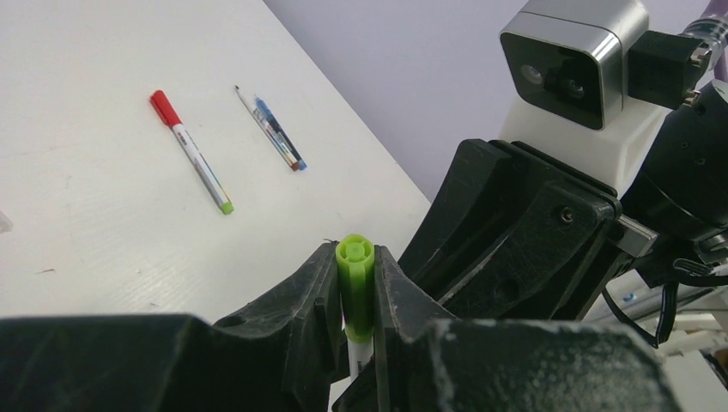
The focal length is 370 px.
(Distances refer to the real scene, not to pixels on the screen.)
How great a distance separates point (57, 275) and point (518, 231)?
0.258m

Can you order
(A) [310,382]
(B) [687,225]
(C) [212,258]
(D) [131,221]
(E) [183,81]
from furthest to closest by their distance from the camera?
(E) [183,81], (C) [212,258], (D) [131,221], (B) [687,225], (A) [310,382]

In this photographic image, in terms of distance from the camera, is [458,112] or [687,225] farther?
[458,112]

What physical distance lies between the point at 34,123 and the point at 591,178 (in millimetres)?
349

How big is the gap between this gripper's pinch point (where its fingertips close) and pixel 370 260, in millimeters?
31

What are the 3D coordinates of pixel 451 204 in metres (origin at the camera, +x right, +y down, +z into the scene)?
(0.036, -0.002, 0.163)

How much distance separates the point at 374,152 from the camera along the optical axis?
699mm

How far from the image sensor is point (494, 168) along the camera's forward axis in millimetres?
152

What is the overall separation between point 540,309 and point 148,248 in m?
0.262

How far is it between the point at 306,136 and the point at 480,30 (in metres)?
0.367

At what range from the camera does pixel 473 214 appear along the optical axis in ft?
0.521

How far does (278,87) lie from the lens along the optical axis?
56.1cm

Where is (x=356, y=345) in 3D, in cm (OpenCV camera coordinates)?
(-0.5, 5.2, 14.2)

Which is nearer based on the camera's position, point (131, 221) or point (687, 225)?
point (687, 225)

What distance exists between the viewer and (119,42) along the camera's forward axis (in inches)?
14.58

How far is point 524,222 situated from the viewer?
139 mm

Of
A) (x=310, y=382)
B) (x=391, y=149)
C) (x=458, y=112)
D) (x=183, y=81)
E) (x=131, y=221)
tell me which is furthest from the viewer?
(x=391, y=149)

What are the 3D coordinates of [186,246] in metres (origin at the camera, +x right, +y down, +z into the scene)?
(-0.146, 0.029, 0.296)

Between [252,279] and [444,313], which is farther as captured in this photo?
[252,279]

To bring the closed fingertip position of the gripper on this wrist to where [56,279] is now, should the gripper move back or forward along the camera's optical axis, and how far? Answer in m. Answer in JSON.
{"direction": "forward", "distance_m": 0.069}

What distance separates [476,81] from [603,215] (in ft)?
1.991

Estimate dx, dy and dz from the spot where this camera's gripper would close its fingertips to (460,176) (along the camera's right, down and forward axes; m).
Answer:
(0.045, -0.031, 0.013)

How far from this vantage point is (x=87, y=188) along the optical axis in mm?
264

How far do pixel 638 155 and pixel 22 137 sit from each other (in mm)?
357

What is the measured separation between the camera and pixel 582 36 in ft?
0.382

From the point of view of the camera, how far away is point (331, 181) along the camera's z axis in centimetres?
52.1

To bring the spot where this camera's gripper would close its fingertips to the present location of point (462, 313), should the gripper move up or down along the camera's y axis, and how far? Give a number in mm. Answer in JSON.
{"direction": "down", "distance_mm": 24}
